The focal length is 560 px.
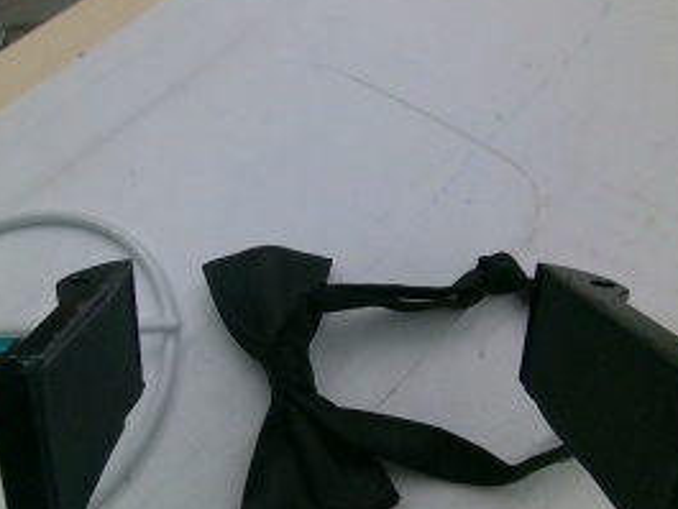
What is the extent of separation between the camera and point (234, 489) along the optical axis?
173 millimetres

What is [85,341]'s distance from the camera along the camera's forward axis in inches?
2.99

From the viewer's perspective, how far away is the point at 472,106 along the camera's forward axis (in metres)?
0.261

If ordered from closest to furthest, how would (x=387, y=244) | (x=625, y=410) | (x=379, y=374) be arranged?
(x=625, y=410)
(x=379, y=374)
(x=387, y=244)

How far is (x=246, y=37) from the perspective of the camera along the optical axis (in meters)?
0.293

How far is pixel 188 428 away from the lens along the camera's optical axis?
0.183 metres

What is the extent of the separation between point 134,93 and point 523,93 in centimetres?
18.7

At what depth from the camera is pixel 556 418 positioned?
3.83 inches

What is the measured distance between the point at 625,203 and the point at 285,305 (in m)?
0.141

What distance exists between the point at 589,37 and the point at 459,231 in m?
0.134

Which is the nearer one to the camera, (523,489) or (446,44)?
(523,489)

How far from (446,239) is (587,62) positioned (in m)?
0.122

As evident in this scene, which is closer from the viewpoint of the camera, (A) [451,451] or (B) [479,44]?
(A) [451,451]

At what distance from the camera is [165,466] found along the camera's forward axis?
0.579ft

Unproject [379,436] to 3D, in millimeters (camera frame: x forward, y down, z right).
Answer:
(170, 56, 12)

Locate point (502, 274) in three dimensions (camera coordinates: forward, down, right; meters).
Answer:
(0.201, 0.007, 0.056)

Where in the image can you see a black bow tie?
[298, 397]

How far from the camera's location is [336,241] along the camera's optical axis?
0.223m
